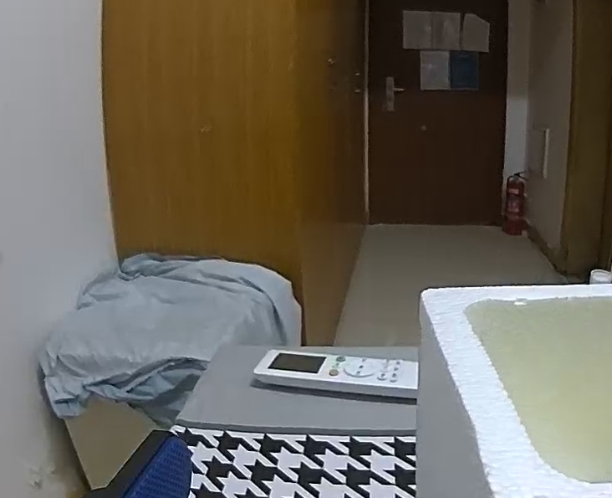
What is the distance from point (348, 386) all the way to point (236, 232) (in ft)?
3.49

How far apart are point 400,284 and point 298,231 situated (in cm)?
144.7

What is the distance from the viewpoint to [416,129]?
3747mm

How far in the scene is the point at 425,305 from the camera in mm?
247

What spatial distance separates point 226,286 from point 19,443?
26.75 inches

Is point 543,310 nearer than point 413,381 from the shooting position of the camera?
Yes

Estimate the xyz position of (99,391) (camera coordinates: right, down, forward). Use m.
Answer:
(-0.473, 0.303, 1.057)

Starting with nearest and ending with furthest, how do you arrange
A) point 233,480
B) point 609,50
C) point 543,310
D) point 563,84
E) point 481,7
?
point 543,310
point 233,480
point 609,50
point 563,84
point 481,7

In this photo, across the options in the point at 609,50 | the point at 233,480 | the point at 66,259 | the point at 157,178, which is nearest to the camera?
the point at 233,480

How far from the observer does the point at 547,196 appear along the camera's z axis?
305.9cm

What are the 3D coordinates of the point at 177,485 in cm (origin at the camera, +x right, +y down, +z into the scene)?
(-3.0, 5.1, 10.4)

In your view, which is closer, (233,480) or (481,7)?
(233,480)

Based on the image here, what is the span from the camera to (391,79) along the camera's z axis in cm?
368.1

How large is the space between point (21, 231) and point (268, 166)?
26.75 inches

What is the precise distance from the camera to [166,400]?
1.04 m

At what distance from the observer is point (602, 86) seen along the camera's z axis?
7.846 ft

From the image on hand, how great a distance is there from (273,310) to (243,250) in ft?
0.73

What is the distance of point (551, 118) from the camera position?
2942 mm

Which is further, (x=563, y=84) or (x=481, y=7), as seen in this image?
(x=481, y=7)

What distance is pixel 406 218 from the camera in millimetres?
3950

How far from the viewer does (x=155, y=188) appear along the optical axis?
1.49 meters

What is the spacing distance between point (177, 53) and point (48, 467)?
1141mm

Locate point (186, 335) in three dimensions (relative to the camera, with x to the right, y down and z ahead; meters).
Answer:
(-0.276, 0.190, 1.139)
